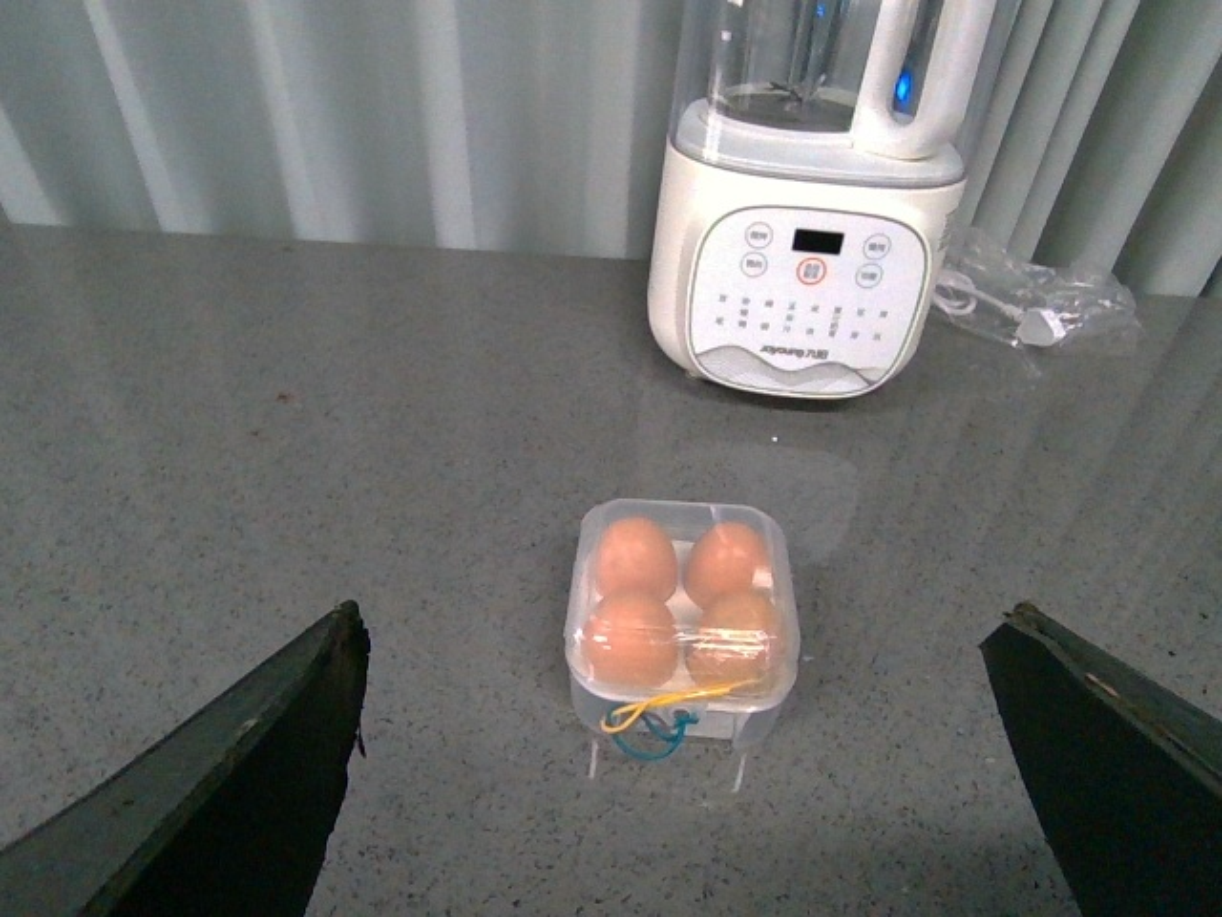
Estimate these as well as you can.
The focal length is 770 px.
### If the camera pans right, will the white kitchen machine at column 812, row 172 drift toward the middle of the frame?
yes

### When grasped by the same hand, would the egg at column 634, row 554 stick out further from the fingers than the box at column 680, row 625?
no

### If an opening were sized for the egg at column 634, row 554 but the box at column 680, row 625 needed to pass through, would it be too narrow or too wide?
too narrow

